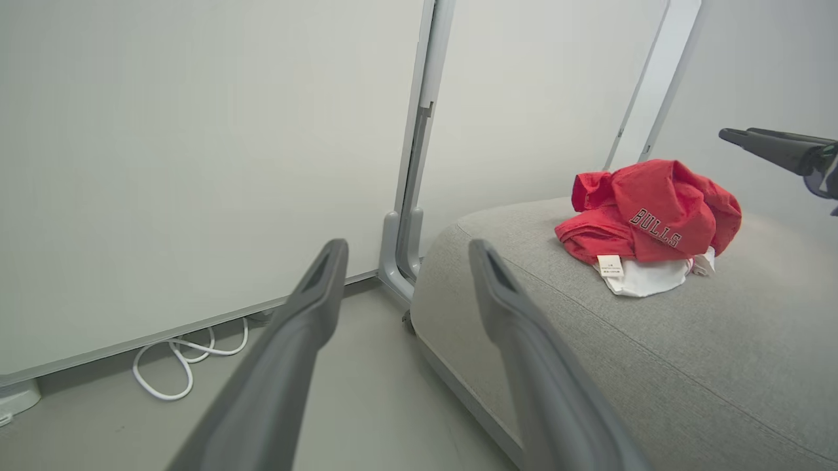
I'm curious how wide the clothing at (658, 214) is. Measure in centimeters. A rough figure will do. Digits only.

12

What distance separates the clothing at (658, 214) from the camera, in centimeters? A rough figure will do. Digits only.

37

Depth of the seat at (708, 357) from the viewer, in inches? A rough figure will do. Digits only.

12

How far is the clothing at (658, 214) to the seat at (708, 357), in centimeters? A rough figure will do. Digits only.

16

